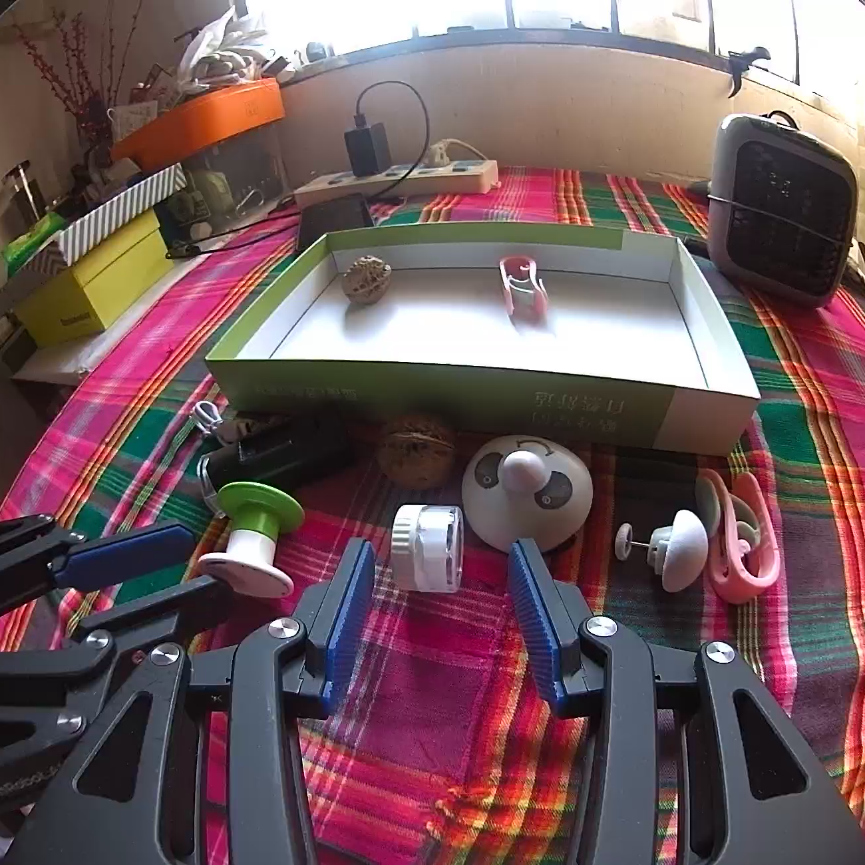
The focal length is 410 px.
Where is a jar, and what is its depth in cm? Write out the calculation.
Pixel: (428, 547)
Edge pixels: (424, 592), (428, 505)
Size in the image = √((428 - 424)² + (592 - 505)²) = 87 px
Physical size ≈ 2.6 cm
Distance = focal length · physical size / size in the image = 410 · 2.6 / 87 = 12.3 cm
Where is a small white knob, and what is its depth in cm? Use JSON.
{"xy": [674, 549], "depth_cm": 10.4}
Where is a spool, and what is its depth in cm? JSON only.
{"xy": [251, 546], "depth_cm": 12.1}
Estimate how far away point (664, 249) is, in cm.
20.7
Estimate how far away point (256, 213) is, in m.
0.494
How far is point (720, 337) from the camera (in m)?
0.150
